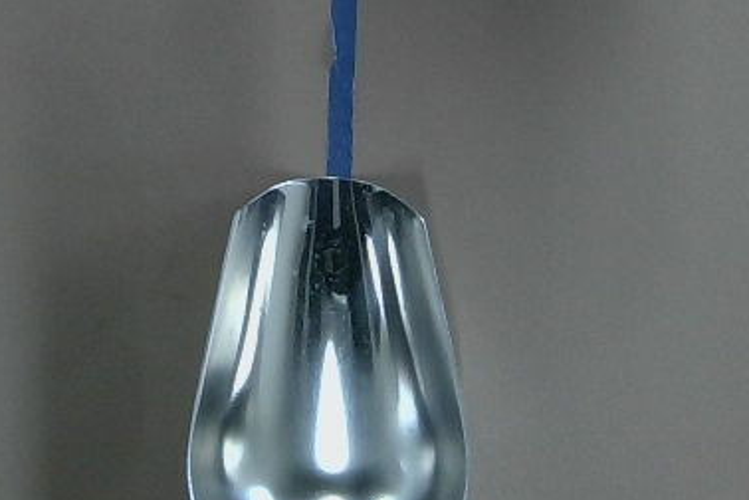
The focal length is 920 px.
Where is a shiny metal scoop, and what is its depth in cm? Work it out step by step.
Position in the image: (327, 447)
Edges: (197, 395), (458, 395)
Span in the image = 458 - 197 = 261 px
Actual span: about 9.6 cm
Depth = focal length * actual span / span in the image = 920 * 9.6 / 261 = 33.8 cm
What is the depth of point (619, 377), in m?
0.35
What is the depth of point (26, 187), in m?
0.37
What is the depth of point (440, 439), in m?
0.33
